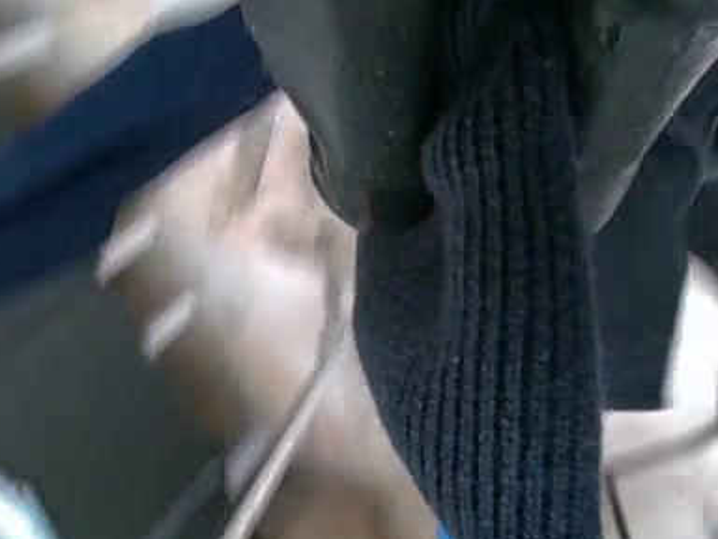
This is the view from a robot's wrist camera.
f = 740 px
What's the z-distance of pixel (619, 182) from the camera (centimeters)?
Approx. 7 centimeters

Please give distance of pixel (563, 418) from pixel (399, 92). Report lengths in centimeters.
Approx. 3 centimeters

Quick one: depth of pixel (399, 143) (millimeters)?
Approx. 67 millimeters

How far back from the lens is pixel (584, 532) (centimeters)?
Approx. 6 centimeters

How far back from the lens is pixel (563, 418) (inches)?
Approx. 2 inches

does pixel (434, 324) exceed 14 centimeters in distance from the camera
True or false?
False

